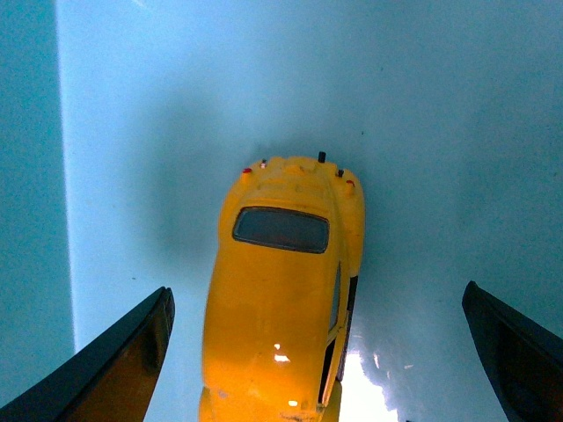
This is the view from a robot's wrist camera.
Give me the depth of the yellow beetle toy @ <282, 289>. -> approximately 87 millimeters
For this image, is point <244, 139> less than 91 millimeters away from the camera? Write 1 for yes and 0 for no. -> 0
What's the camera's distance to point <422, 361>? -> approximately 126 millimeters
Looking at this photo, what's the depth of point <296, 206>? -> approximately 97 millimeters
